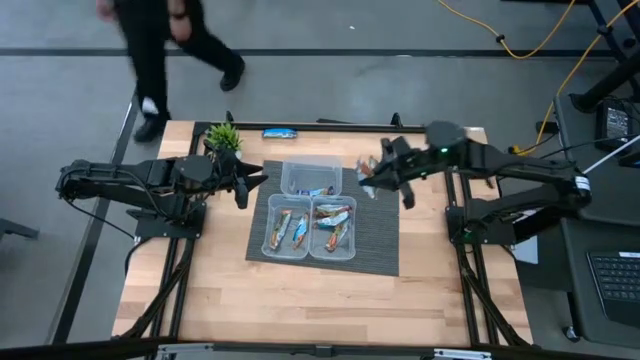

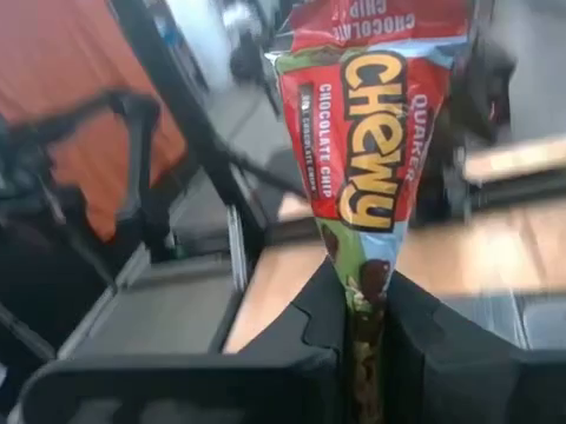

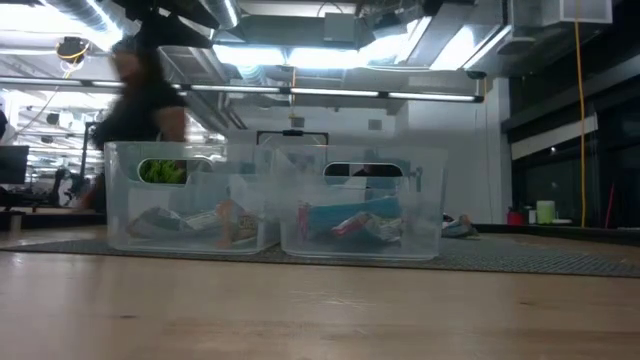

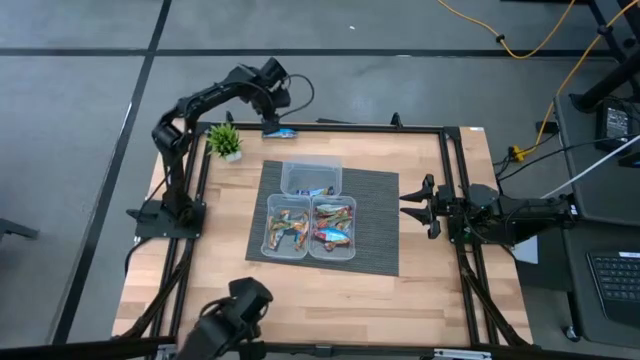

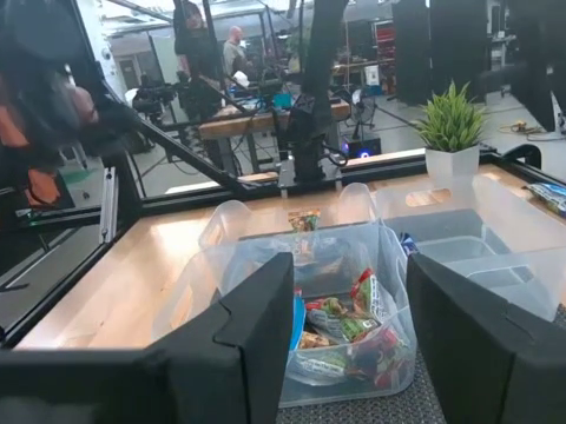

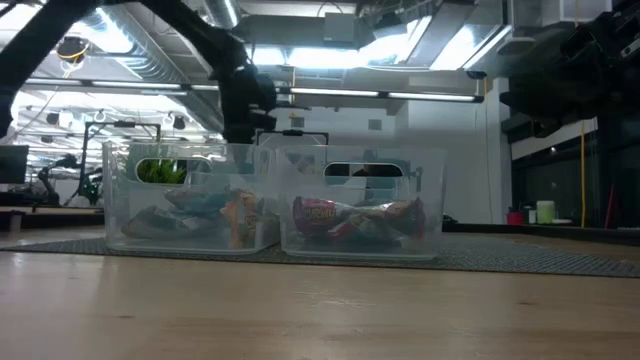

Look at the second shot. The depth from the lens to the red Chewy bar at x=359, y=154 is 71 mm.
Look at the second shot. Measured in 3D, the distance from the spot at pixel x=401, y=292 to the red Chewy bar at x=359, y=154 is 30 mm.
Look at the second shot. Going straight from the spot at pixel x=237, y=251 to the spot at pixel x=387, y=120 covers 678 mm.
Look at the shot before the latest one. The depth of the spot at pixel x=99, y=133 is 717 mm.
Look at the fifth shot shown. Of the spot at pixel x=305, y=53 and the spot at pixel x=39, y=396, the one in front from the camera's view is the spot at pixel x=39, y=396.
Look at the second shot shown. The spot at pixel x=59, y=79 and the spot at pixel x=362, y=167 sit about 2891 mm from each other.
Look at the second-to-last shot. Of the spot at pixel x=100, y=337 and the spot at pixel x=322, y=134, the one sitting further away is the spot at pixel x=322, y=134.
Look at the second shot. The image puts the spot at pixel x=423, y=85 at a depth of 69 mm.
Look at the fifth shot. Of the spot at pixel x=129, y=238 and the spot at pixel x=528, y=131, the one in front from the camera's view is the spot at pixel x=129, y=238.
